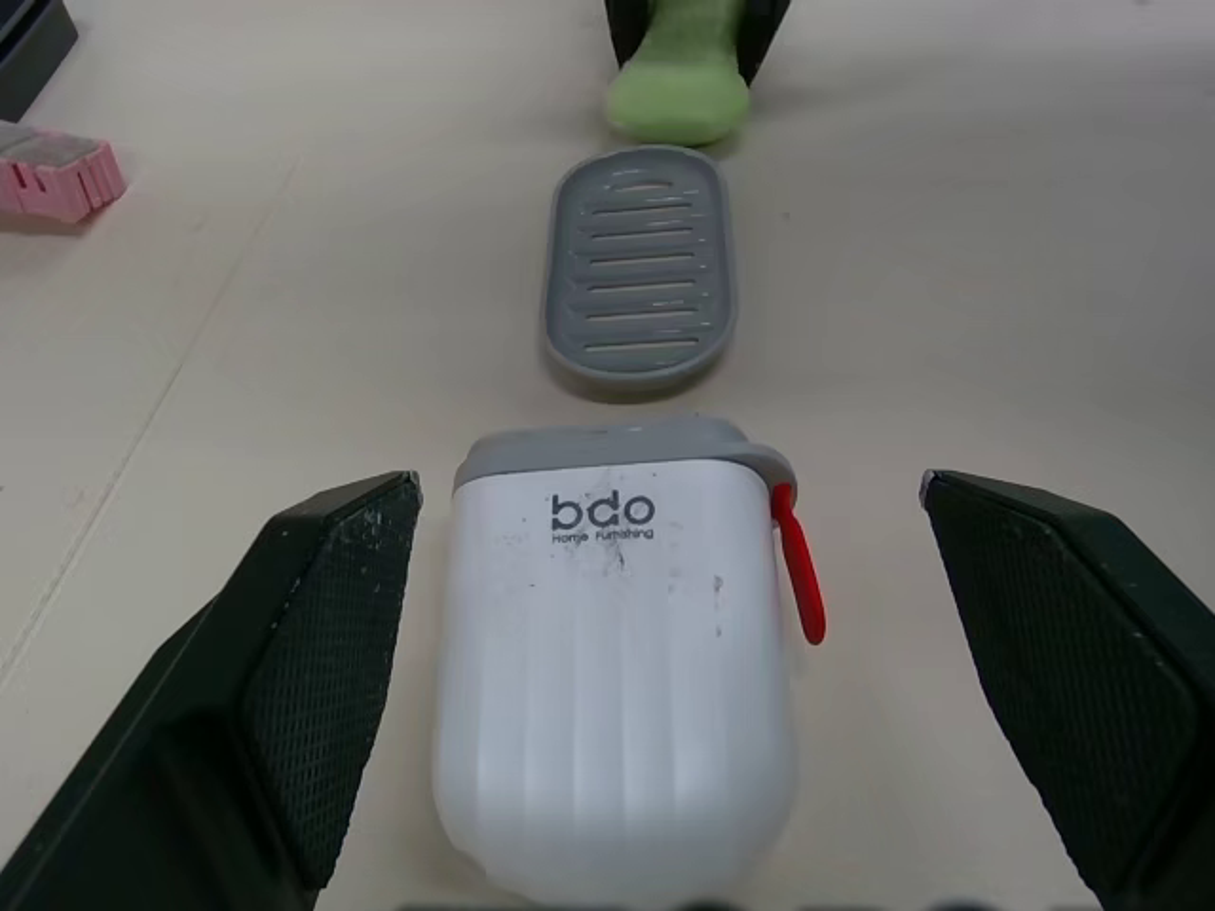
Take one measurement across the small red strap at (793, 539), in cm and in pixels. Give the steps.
True span ≈ 3.4 cm
Opposite edges: (779, 484), (820, 642)
Apparent span = √((820 − 779)² + (642 − 484)²) = 163 px
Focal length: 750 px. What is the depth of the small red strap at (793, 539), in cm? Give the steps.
Distance = focal length × true span ÷ apparent span = 750 × 3.4 ÷ 163 = 15.6 cm
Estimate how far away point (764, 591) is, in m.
0.132
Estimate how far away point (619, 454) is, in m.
0.146
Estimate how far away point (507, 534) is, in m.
0.140
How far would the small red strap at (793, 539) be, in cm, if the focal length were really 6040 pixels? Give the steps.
Distance = focal length × true span ÷ apparent span = 6040 × 3.4 ÷ 163 = 126.0 cm
